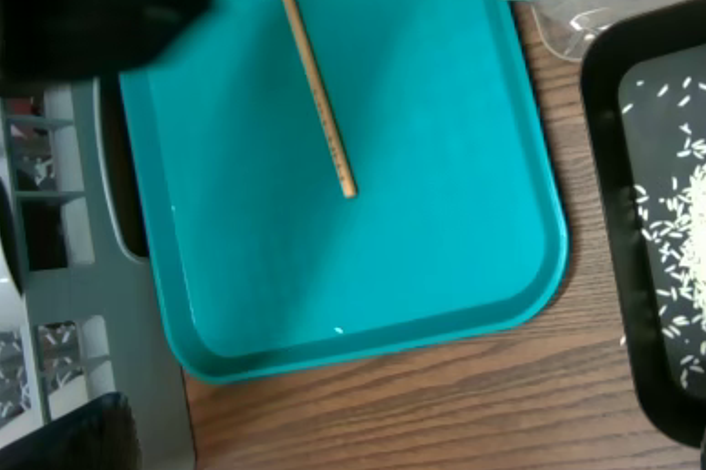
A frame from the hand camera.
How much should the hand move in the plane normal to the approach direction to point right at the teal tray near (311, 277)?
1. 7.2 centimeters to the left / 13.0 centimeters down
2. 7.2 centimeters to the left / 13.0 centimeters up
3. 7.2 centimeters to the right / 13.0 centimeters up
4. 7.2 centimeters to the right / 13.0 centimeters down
1

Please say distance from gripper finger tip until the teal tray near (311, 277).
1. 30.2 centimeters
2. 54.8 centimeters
1

